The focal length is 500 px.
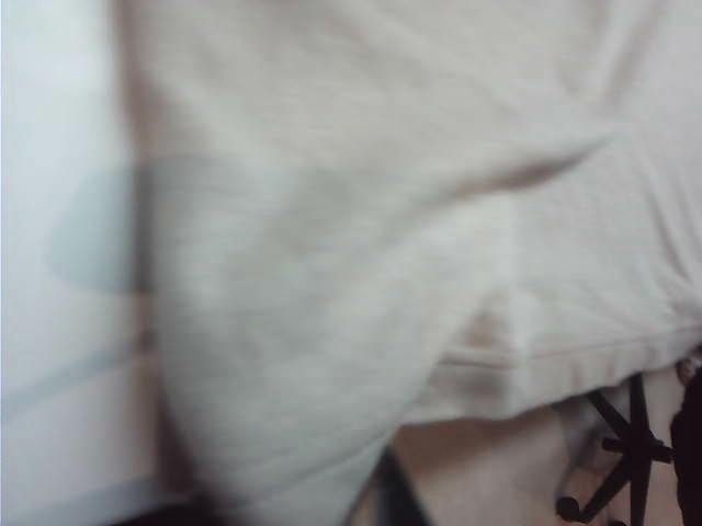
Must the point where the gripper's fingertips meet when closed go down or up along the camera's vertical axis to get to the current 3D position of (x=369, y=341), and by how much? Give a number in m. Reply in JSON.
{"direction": "up", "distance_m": 0.022}

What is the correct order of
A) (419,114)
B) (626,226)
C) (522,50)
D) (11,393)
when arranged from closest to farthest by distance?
(11,393)
(419,114)
(522,50)
(626,226)

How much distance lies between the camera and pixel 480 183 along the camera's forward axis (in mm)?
153

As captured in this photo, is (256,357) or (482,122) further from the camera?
(482,122)

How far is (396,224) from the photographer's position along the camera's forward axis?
0.123 meters

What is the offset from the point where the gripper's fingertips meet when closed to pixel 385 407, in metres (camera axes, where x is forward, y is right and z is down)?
(0.005, 0.014, -0.009)

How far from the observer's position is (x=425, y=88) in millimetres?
152

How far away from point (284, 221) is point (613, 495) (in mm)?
1684

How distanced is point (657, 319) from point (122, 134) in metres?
0.255

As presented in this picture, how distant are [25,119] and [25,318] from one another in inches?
1.37

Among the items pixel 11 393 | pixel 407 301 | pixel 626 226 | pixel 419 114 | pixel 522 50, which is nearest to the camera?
pixel 11 393

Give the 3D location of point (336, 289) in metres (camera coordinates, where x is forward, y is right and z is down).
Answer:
(0.103, -0.005, 0.005)

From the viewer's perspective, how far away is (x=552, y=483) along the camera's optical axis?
145.5 cm

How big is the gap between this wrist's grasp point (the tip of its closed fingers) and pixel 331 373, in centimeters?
1.8

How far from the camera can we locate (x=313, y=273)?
0.330ft

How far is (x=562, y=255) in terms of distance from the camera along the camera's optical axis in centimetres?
20.0

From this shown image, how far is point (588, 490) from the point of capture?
1574 mm

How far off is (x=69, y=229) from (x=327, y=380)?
0.179 ft

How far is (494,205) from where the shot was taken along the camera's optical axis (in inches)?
6.45

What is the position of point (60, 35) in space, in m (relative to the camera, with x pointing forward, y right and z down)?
(0.092, -0.055, -0.042)

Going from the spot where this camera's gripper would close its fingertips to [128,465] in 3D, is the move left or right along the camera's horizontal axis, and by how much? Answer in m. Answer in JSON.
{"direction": "left", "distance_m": 0.034}

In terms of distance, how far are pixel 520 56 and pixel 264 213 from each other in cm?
14.1

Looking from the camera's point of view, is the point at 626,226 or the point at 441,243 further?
the point at 626,226

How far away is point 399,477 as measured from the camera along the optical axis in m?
0.085

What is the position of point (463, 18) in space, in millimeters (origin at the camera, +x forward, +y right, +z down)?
(173, 36, -85)

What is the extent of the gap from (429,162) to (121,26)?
7.9 cm
